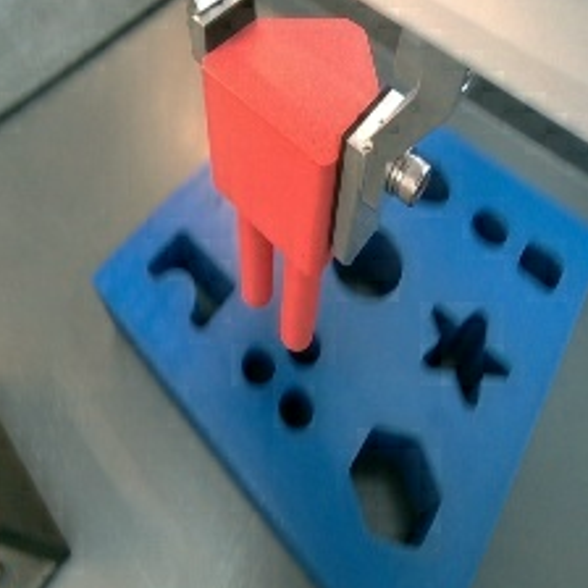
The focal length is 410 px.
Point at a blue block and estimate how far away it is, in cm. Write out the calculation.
Pixel: (507, 284)
Edges: (227, 464), (558, 205)
Size in the image = √((558 − 227)² + (464 − 205)²) = 420 px
Physical size ≈ 24.0 cm
Distance = focal length × physical size ÷ size in the image = 410 × 24.0 ÷ 420 = 23.4 cm
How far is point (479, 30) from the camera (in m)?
0.069
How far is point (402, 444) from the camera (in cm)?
21.3
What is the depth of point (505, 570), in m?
0.219
